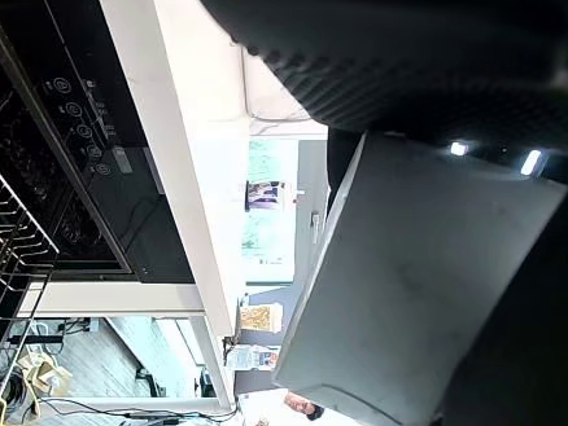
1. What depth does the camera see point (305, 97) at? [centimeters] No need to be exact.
Its depth is about 7 cm.
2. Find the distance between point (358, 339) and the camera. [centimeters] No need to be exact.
I'd estimate 8 cm.
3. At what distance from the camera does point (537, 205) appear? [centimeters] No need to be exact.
Depth: 7 cm.
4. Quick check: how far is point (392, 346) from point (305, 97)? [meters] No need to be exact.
0.05 m or so.
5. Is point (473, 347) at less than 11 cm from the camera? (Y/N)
Y
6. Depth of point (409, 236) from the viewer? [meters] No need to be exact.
The camera is 0.07 m from point (409, 236).
